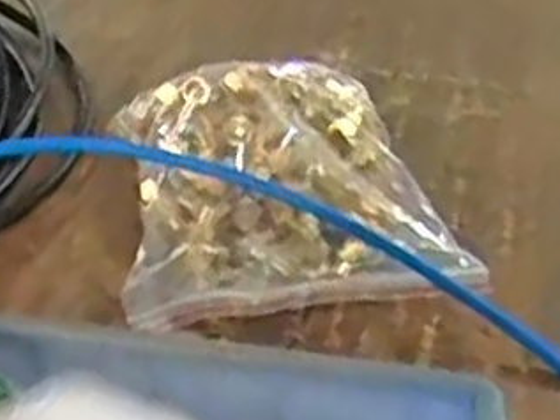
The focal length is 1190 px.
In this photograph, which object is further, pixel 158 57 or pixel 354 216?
pixel 158 57

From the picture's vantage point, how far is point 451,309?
0.662 meters

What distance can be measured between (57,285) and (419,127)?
0.288 metres

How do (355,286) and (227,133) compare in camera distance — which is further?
(227,133)

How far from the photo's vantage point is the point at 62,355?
51.2 cm

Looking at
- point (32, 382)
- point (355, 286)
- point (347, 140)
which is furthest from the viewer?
point (347, 140)

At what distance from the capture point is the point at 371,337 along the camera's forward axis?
0.647 m

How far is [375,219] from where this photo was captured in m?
0.686

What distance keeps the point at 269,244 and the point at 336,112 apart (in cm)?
10.5

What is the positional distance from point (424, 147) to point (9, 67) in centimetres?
30.6

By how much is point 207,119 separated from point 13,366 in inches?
11.13

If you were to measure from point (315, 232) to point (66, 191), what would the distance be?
166 millimetres

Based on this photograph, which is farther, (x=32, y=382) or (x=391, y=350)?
(x=391, y=350)

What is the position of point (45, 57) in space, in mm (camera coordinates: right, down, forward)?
(-180, -117, 904)

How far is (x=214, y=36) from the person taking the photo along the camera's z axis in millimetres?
975

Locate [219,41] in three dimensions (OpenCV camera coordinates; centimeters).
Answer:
(-4.9, -13.8, 97.5)

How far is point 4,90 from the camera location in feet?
2.723

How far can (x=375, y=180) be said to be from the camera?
2.291ft

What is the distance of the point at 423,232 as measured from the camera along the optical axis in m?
0.681

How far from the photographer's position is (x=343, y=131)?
72.7 centimetres

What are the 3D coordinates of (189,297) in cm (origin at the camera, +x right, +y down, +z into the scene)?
(-4.8, 4.6, 63.0)

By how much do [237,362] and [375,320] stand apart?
6.49 inches

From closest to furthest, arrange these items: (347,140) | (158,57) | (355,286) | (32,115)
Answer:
(355,286), (347,140), (32,115), (158,57)
